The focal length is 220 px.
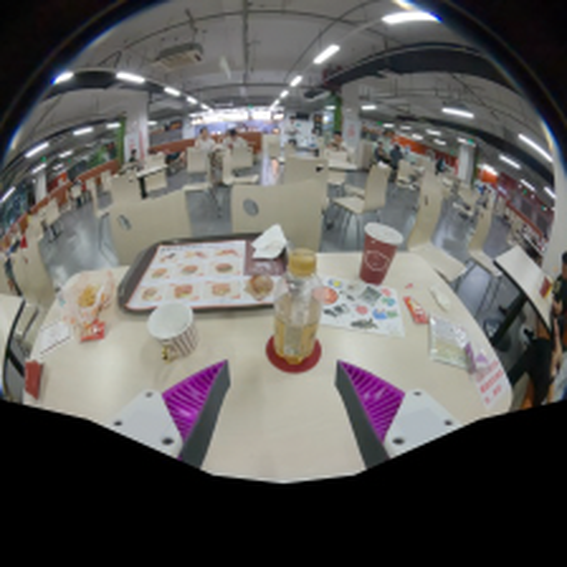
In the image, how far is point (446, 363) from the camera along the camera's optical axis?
313mm

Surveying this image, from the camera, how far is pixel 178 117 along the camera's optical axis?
483.7 cm

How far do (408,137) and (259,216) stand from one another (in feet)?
25.518

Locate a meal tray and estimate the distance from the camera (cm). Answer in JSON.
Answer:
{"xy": [208, 274], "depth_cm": 48.7}

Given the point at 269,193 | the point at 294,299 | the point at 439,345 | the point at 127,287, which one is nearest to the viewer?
the point at 294,299

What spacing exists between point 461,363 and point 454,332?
0.082 metres

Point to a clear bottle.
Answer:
(297, 315)

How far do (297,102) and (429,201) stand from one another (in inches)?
274.37

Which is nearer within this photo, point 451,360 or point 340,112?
point 451,360

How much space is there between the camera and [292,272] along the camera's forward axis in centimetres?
22.8

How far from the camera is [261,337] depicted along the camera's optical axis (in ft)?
1.205

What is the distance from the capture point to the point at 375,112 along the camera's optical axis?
16.501 feet

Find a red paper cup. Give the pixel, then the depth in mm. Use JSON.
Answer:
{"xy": [380, 251], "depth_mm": 434}

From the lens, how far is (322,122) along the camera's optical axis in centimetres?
566.8

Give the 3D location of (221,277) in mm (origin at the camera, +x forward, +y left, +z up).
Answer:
(481, 142, 11)

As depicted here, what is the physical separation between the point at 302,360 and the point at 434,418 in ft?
0.925

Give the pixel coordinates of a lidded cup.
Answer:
(173, 330)

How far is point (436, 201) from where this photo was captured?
1195 mm

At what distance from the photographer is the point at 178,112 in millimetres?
4723

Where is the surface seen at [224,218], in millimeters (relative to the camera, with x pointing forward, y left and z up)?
(2850, 828, 861)

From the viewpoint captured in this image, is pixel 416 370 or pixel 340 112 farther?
pixel 340 112
